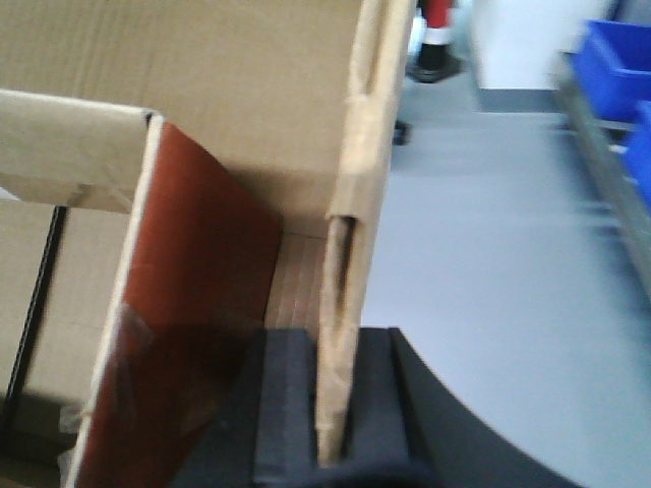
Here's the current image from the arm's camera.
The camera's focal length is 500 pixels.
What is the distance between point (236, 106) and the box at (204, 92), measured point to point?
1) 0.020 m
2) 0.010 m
1
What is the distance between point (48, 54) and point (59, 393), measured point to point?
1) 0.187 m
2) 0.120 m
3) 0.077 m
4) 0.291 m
1
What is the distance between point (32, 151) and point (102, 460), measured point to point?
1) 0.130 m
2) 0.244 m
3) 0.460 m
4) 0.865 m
1
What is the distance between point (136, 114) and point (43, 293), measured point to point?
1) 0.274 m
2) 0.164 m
2
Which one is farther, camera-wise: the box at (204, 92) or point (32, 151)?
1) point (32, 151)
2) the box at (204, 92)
2
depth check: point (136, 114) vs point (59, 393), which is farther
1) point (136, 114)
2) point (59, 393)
2
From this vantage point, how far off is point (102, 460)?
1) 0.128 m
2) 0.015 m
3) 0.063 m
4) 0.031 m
1
